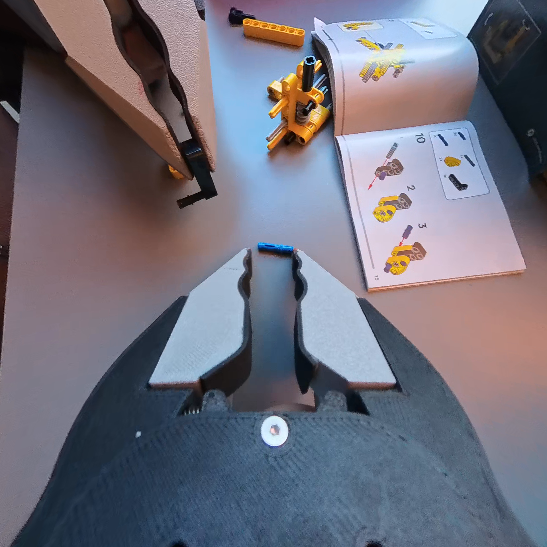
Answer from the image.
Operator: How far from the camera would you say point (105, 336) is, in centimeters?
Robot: It's 14.6 cm away.
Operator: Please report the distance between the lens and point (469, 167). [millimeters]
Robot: About 164 mm from the camera.
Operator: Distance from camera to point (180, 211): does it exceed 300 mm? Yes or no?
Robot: no
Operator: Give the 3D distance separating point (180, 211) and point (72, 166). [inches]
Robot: About 3.8 in, straight-line.
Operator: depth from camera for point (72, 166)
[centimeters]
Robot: Depth: 17.7 cm.
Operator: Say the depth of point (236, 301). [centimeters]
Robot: Around 9.2 cm.
